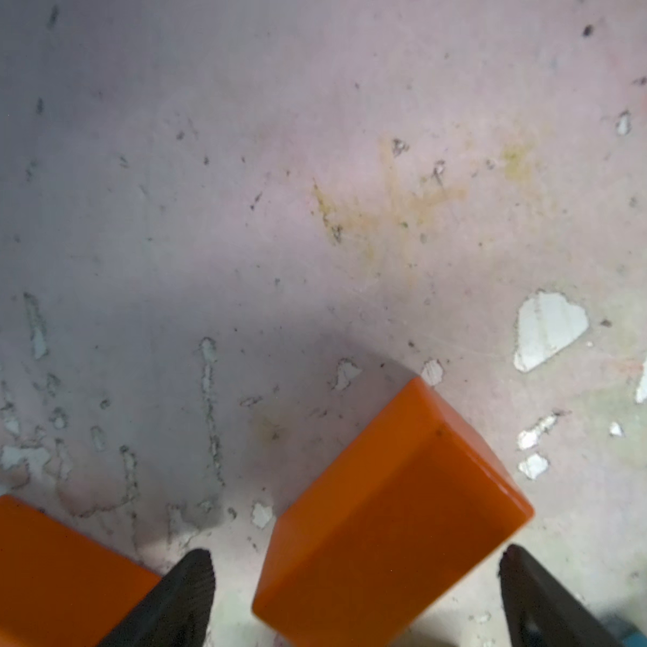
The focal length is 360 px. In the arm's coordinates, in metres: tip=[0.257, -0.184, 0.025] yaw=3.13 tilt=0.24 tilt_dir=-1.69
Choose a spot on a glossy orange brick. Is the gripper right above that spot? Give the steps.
Glossy orange brick: pixel (387, 504)
Where the gripper would land: (357, 545)
Error right in the image ≈ 0.006 m
Error up in the image ≈ 0.023 m
Image right, in the arm's axes = (cos(yaw), sin(yaw)) = (cos(3.13), sin(3.13)) = (-1.000, 0.012)
Image up, in the arm's axes = (-sin(yaw), cos(yaw)) = (-0.012, -1.000)
Move = error right * image right + error up * image up = 0.006 * (-1.000, 0.012) + 0.023 * (-0.012, -1.000) = (-0.006, -0.023) m
New position = tip + move = (0.257, -0.184) + (-0.006, -0.023) = (0.251, -0.207) m
Length of the move = sqrt((-0.006)^2 + (-0.023)^2) = 0.024 m
Lined up (within 0.02 m)? 0.024 >= 0.02, so no
